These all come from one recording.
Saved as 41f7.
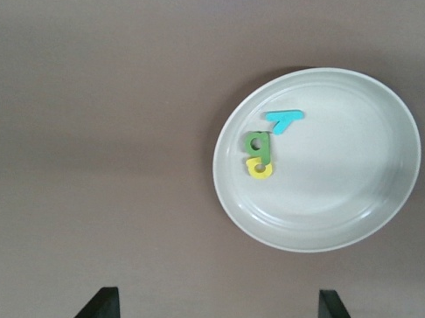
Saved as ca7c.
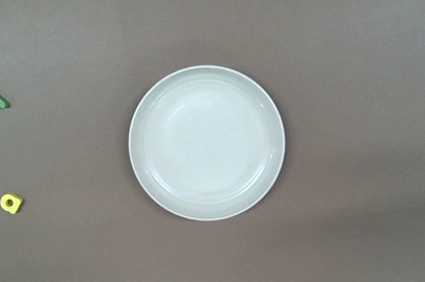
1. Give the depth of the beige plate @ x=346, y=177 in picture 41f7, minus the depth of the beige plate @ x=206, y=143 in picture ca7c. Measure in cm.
-18.2 centimeters.
